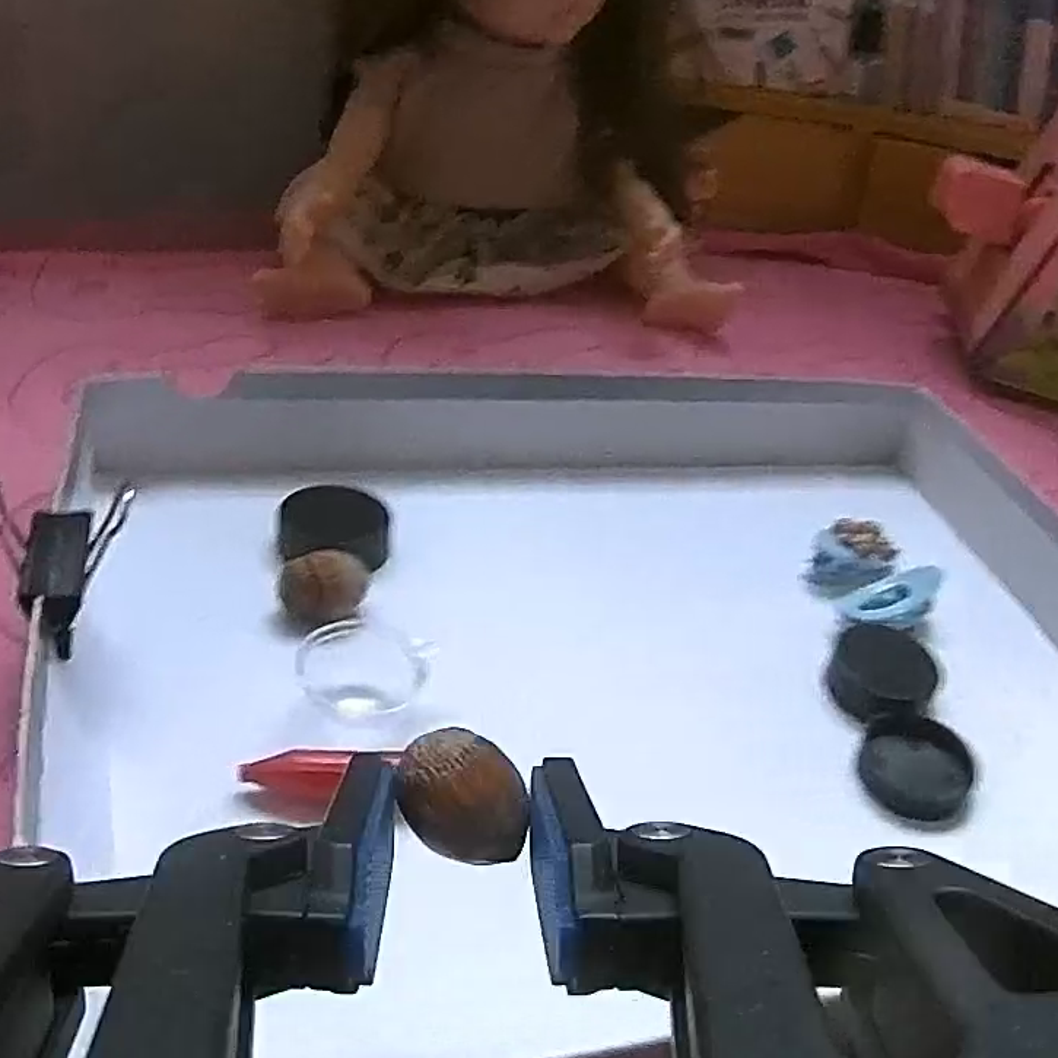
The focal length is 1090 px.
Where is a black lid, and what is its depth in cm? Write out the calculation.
Location: (348, 518)
Endpoints: (277, 518), (389, 533)
Size in pixels = sqrt((389 - 277)**2 + (533 - 518)**2) = 113 px
Physical size ~ 3.2 cm
Depth = focal length * physical size / size in pixels = 1090 * 3.2 / 113 = 30.9 cm
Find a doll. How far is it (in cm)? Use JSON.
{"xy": [511, 136], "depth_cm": 47.3}
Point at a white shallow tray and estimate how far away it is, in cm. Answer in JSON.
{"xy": [600, 545], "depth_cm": 33.3}
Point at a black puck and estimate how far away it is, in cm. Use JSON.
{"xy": [876, 677], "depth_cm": 28.1}
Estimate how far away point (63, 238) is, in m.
0.499
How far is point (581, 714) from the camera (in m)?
0.271
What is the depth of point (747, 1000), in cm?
7.1
